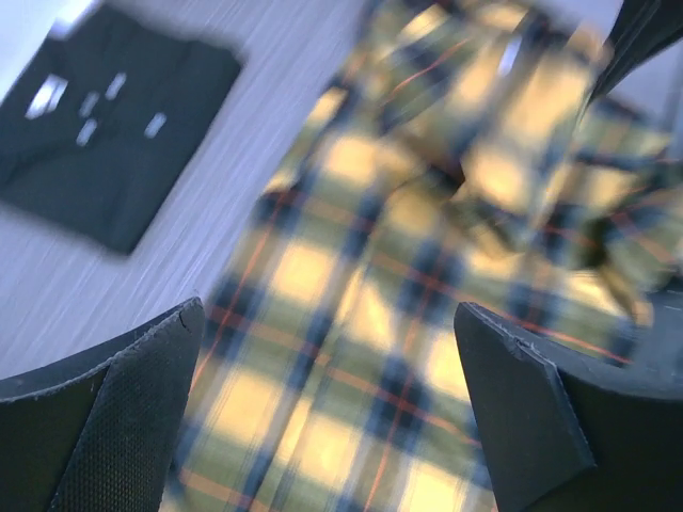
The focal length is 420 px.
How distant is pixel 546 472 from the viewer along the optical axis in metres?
0.086

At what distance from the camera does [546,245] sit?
0.440 m

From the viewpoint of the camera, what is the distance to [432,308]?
417 millimetres

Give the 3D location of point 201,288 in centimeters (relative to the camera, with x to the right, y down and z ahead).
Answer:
(-14.3, 3.1, 42.3)

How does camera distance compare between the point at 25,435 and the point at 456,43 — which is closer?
the point at 25,435

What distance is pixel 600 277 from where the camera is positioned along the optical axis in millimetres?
413

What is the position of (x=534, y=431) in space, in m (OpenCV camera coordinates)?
(0.042, 0.038, 0.092)

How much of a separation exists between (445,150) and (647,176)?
0.750 feet

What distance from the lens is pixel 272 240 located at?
0.417m

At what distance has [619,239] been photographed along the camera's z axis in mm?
406

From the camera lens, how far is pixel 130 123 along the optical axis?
0.447m

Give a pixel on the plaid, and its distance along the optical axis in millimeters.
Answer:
[427,268], 423 millimeters

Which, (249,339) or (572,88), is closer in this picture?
(572,88)

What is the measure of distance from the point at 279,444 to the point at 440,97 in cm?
39.5

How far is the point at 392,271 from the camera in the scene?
0.426 meters

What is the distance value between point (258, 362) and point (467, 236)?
24.5cm

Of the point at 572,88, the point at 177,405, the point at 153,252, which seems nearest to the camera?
the point at 177,405

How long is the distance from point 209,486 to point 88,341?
0.183 meters
